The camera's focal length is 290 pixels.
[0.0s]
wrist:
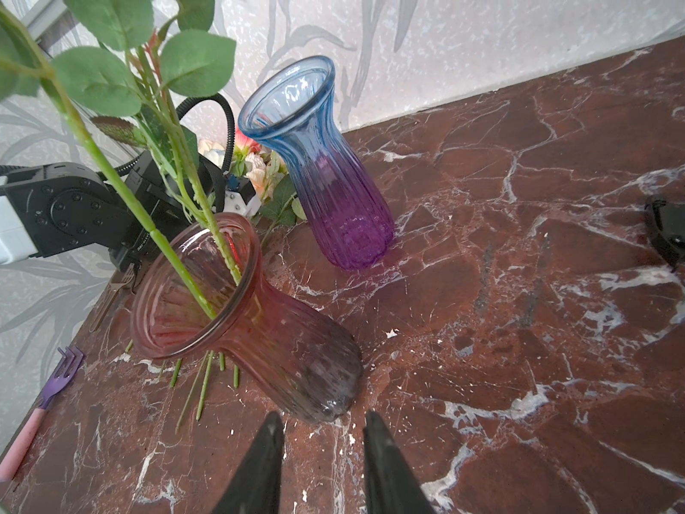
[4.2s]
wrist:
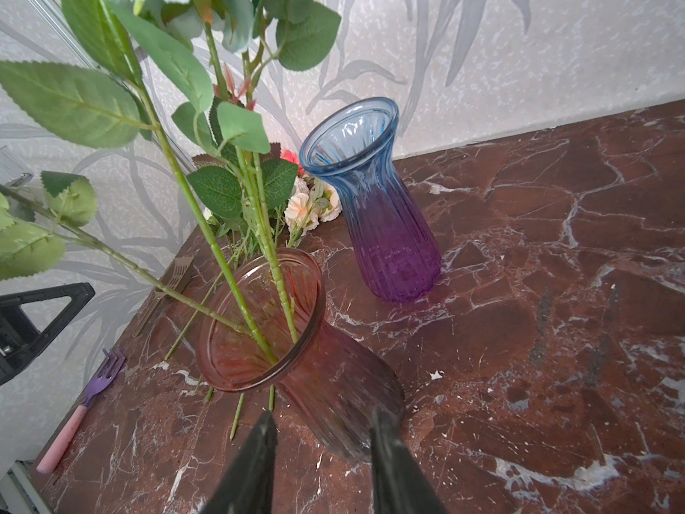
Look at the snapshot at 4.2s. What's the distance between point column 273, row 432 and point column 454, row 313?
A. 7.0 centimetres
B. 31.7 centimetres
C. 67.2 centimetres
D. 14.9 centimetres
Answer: B
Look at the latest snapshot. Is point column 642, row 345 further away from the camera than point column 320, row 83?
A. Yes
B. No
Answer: B
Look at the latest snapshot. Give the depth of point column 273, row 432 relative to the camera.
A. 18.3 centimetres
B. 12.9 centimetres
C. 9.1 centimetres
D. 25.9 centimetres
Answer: C
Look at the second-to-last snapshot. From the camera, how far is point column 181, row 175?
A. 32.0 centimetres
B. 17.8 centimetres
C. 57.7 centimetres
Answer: B
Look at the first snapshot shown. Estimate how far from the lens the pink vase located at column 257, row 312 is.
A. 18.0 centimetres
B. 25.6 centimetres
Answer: A
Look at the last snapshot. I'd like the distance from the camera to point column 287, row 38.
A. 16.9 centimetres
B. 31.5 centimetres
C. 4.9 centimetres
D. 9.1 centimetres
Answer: A
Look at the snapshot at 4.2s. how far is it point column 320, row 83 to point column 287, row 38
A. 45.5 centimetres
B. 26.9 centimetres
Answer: A
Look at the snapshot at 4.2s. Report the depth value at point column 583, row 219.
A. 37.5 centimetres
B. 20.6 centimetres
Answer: A
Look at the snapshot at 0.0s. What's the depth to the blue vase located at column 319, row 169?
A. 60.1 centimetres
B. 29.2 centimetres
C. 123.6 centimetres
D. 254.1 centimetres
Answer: B
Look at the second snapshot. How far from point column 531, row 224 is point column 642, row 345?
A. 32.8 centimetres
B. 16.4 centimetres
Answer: B
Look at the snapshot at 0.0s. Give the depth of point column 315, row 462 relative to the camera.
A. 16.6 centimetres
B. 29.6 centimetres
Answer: B
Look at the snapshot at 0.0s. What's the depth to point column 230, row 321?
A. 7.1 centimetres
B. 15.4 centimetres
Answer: B
